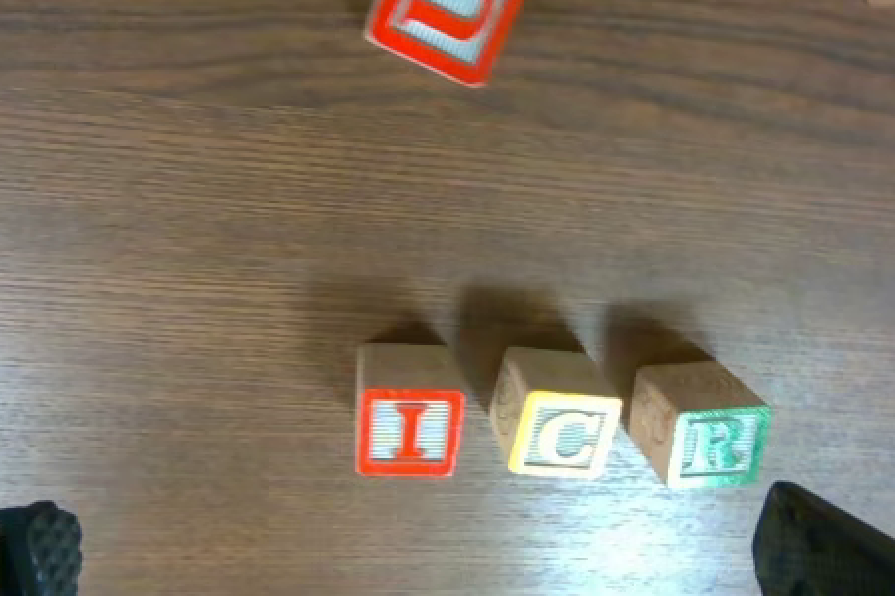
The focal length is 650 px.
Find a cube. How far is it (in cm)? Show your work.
Pixel: (411, 387)
Edge pixels: (409, 476), (412, 346)
Apparent span = √((412 - 409)² + (476 - 346)²) = 130 px
Physical span ≈ 4.0 cm
Depth = focal length × physical span / apparent span = 650 × 4.0 / 130 = 20.0 cm
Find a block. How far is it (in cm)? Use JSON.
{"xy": [559, 405], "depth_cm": 19.3}
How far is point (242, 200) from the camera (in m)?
0.192
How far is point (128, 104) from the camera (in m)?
0.180
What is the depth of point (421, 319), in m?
0.211
